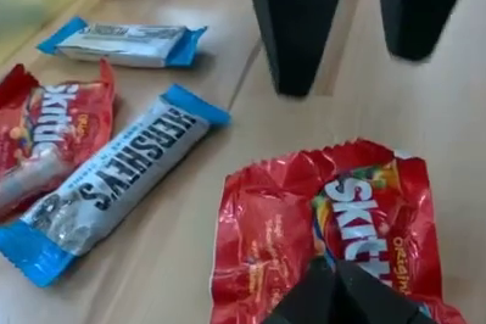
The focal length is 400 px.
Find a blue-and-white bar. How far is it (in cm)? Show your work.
Pixel: (105, 168)
Opposite edges: (13, 263), (211, 105)
Size in pixels = sqrt((211 - 13)**2 + (263 - 105)**2) = 253 px
Actual size ~ 9.2 cm
Depth = focal length * actual size / size in pixels = 400 * 9.2 / 253 = 14.5 cm
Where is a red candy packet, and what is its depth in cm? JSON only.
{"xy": [319, 249], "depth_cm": 11.1}
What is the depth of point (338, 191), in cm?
11.9
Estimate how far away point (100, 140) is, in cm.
16.7
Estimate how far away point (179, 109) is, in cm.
16.4
